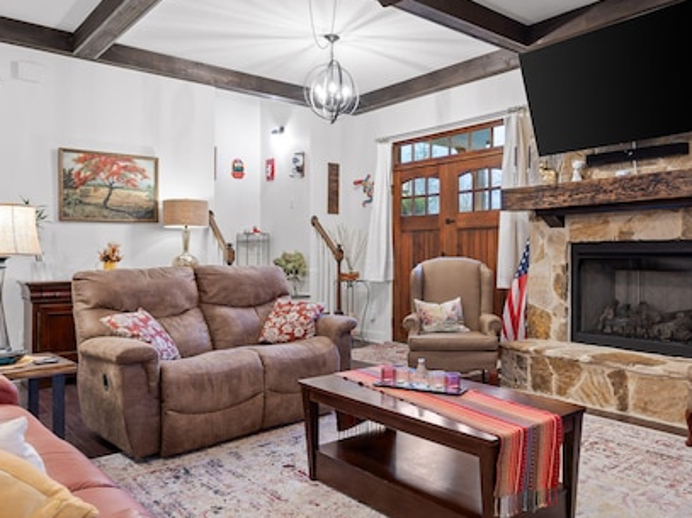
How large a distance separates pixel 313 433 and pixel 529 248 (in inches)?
112

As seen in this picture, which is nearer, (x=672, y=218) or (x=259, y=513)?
(x=259, y=513)

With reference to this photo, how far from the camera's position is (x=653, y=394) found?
3.47m

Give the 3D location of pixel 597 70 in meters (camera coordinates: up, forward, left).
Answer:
(1.38, 3.95, -1.83)

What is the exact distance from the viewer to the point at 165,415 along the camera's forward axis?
312 cm

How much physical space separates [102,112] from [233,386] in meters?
3.48

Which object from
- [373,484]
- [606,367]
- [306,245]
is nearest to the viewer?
[373,484]

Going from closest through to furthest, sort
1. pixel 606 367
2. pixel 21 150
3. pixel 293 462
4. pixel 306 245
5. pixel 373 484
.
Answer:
pixel 373 484 < pixel 293 462 < pixel 606 367 < pixel 21 150 < pixel 306 245

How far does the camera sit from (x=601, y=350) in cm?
401

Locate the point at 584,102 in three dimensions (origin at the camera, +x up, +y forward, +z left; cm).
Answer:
(118, 409, -179)

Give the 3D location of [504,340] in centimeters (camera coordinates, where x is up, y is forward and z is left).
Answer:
(-68, 466, -132)

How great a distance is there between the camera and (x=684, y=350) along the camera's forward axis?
370 centimetres

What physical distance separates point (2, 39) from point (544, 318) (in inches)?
196

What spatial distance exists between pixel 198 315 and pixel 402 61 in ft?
10.6

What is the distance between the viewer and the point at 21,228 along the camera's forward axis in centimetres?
316

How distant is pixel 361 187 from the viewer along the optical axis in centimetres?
699

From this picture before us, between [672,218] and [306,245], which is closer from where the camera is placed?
[672,218]

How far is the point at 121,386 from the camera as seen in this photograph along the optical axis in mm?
3021

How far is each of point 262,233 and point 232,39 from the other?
2796 mm

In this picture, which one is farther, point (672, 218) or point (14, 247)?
point (672, 218)

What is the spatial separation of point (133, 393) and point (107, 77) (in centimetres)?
369

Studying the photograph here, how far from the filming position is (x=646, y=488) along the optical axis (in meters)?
2.49

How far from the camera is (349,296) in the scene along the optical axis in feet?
23.4
